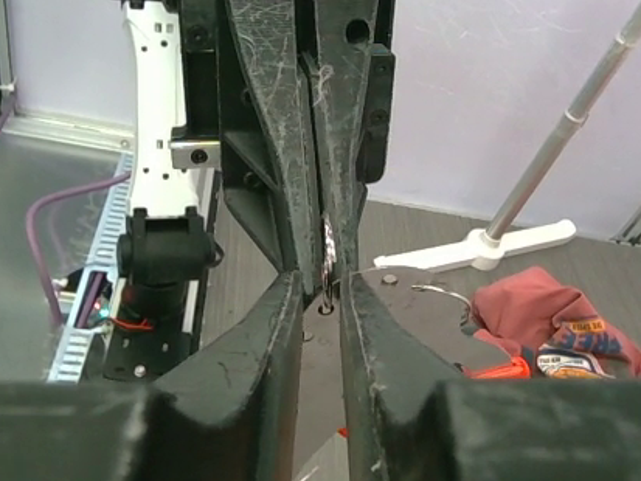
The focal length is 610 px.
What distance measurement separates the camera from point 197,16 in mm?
186

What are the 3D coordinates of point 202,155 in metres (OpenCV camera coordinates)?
(-0.043, -0.031, 0.223)

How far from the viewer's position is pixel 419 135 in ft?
2.95

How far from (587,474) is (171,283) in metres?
0.60

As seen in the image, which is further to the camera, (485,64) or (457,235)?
(457,235)

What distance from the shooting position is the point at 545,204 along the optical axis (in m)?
1.00

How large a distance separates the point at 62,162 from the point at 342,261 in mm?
738

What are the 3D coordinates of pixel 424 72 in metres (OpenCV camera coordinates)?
(0.143, -0.232, 0.825)

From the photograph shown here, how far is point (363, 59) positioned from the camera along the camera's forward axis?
17.1cm

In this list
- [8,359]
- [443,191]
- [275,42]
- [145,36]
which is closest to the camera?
[275,42]

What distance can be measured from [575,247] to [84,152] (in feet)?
2.43

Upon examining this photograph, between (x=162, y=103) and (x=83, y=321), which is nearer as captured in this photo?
(x=162, y=103)

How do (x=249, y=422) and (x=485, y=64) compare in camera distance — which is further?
(x=485, y=64)

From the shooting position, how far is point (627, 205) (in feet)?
3.31

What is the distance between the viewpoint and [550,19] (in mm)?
773

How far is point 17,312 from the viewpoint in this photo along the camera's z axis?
0.63 metres

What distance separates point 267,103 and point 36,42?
0.73 metres

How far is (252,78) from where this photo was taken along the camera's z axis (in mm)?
166

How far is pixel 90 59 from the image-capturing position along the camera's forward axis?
791 mm

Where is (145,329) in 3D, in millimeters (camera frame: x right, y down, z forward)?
(-183, 92, 643)

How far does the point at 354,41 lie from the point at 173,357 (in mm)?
514

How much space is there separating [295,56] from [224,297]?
567 millimetres

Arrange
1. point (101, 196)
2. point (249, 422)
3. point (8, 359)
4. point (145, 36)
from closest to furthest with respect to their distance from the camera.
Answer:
1. point (249, 422)
2. point (145, 36)
3. point (8, 359)
4. point (101, 196)
